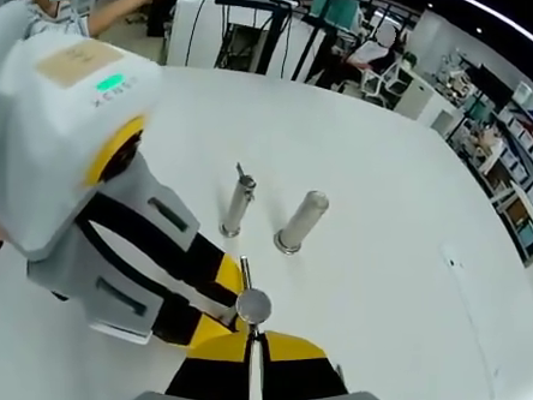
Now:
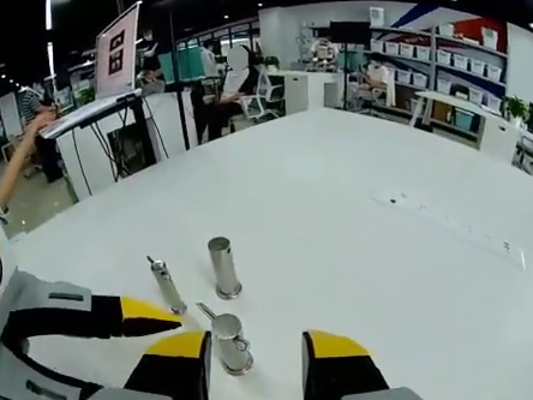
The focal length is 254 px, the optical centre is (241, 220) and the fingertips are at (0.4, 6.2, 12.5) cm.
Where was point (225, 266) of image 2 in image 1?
[305, 223]
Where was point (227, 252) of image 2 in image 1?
[320, 213]
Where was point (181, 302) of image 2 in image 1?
[238, 226]
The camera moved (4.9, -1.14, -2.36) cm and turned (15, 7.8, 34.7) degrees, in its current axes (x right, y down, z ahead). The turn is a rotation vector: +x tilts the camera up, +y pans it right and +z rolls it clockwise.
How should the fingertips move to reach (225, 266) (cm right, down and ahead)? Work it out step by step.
Same point in image 1: (305, 223)
Lens distortion: small
Corrected for the turn = (305, 223) rotated by (-15, -7.8, -34.7) degrees = (282, 259)
Parallax in x = 282 - 225 = 57 px
Pixels from centre = 282 - 241 = 41 px
Depth = (focal length · move right - pixels from centre · move ahead) / parallax = (254 · 4.9 - 41 · (-2.36)) / 57 = (1244.6 - (-96.76)) / 57 = 1341.36 / 57 = 23.5 cm
Right of the camera = (x - centre x) · depth / focal length = (225 - 241) · 23.5 / 254 = -1.5 cm
Down from the camera = (y - centre y) · depth / focal length = (266 - 220) · 23.5 / 254 = 4.3 cm
Offset = (right, down, depth) - fingertips = (-1.5, 4.3, 23.5) - (0.4, 6.2, 12.5) = (-1.9, -1.9, 11.0) cm
Between the fingers? no
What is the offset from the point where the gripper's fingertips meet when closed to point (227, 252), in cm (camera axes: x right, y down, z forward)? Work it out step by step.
Same point in image 1: (320, 213)
Lens distortion: small
Corrected for the turn = (320, 213) rotated by (-15, -7.8, -34.7) degrees = (287, 243)
Parallax in x = 287 - 227 = 60 px
Pixels from centre = 287 - 241 = 46 px
Depth = (focal length · move right - pixels from centre · move ahead) / parallax = (254 · 4.9 - 46 · (-2.36)) / 60 = (1244.6 - (-108.56)) / 60 = 1353.16 / 60 = 22.6 cm
Right of the camera = (x - centre x) · depth / focal length = (227 - 241) · 22.6 / 254 = -1.2 cm
Down from the camera = (y - centre y) · depth / focal length = (252 - 220) · 22.6 / 254 = 2.8 cm
Offset = (right, down, depth) - fingertips = (-1.2, 2.8, 22.6) - (0.4, 6.2, 12.5) = (-1.6, -3.4, 10.1) cm
Between the fingers? no
